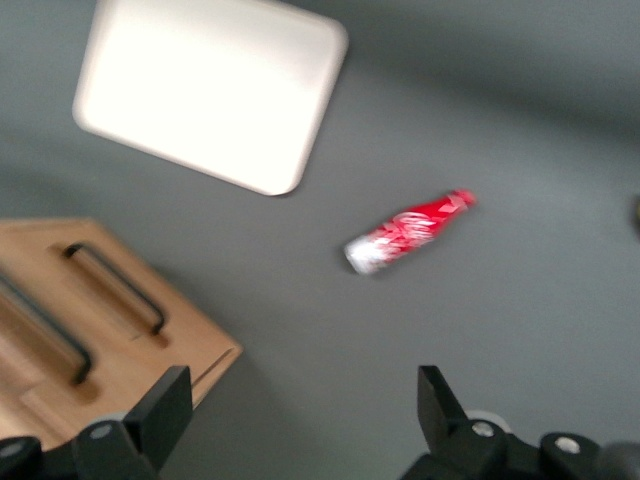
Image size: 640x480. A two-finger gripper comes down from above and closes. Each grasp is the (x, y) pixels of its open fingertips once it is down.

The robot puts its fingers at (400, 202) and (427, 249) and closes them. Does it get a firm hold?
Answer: Yes

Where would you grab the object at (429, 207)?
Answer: [[397, 207], [422, 247]]

